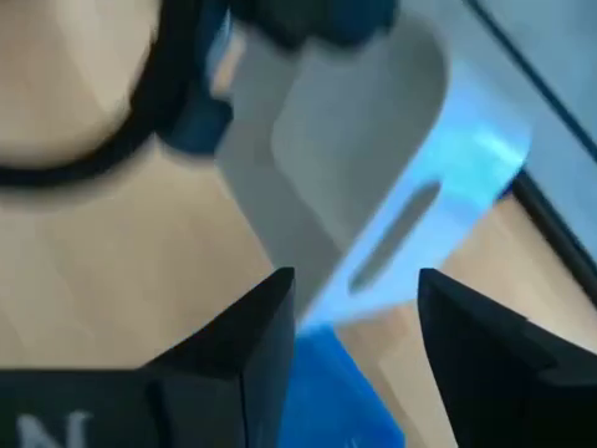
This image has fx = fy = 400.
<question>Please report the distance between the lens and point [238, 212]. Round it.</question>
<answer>Point [238, 212] sits about 38 cm away.</answer>
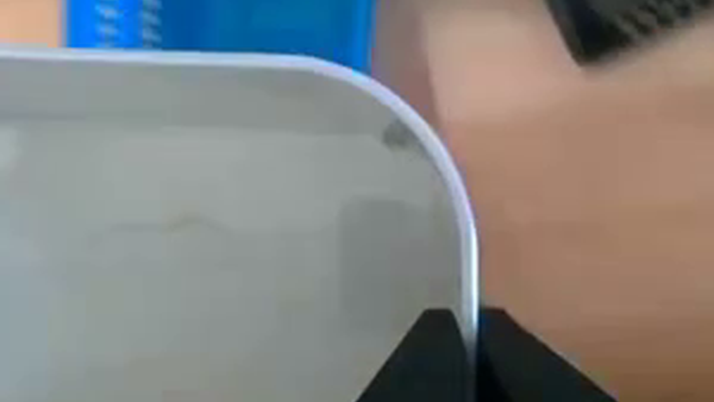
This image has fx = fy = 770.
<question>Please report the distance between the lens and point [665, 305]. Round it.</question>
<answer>Point [665, 305] sits about 31 cm away.</answer>
